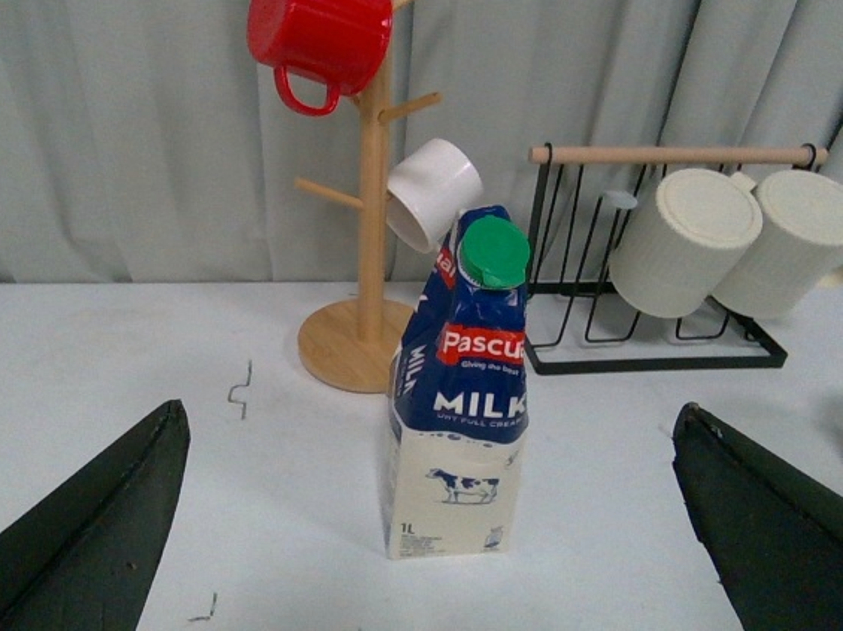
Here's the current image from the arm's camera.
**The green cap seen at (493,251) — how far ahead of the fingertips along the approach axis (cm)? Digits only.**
15.3

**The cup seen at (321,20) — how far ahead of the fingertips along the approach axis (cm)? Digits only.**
29.7

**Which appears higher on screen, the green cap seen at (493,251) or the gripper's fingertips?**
the green cap seen at (493,251)

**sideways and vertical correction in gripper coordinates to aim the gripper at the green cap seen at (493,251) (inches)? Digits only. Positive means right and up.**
1.8, -1.9

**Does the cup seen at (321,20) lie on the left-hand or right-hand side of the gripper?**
left

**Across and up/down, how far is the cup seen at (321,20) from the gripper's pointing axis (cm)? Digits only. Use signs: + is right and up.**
-3.4, 2.9

